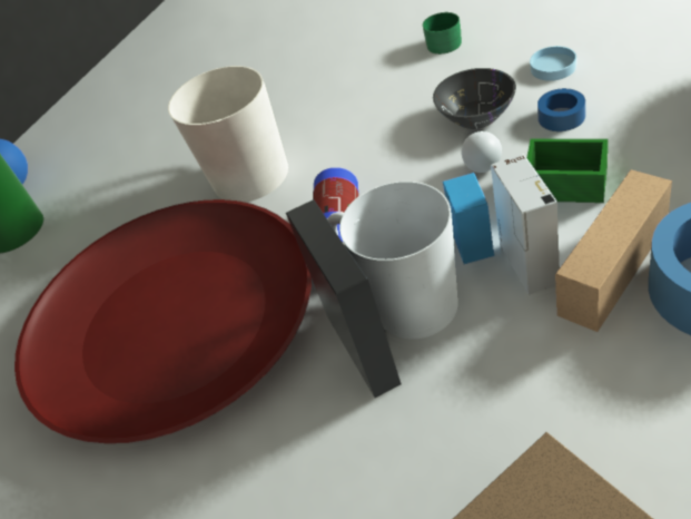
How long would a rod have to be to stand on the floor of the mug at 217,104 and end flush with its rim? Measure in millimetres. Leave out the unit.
102
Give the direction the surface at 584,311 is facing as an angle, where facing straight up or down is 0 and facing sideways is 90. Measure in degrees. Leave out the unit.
90
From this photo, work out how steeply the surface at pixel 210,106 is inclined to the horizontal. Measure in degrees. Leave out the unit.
86
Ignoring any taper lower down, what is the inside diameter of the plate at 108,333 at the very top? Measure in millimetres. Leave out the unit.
266
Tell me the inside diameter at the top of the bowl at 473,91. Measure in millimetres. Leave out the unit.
82
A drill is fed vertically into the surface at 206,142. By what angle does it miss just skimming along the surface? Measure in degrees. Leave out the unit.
4
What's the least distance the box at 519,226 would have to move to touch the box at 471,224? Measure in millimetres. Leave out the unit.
8
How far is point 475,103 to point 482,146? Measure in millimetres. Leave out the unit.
123
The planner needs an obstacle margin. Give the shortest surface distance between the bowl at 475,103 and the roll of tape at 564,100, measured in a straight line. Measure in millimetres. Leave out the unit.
24
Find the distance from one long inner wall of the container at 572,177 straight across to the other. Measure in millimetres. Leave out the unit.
41
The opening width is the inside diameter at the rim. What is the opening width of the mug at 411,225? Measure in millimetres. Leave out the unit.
83
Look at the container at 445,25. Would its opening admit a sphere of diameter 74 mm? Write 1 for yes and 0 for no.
0
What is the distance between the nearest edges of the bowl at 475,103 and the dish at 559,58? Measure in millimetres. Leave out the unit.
47
